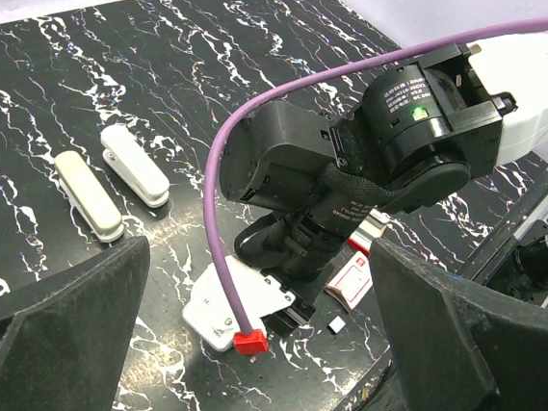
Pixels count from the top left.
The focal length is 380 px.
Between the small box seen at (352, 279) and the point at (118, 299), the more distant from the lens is the small box seen at (352, 279).
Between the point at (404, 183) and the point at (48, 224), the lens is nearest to the point at (404, 183).
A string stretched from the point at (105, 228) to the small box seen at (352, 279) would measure 0.29 meters.
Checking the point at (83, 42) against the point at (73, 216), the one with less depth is the point at (73, 216).
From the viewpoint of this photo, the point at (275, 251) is 0.29 meters away.
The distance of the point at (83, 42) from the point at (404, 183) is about 0.57 meters.
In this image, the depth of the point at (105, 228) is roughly 0.39 meters.
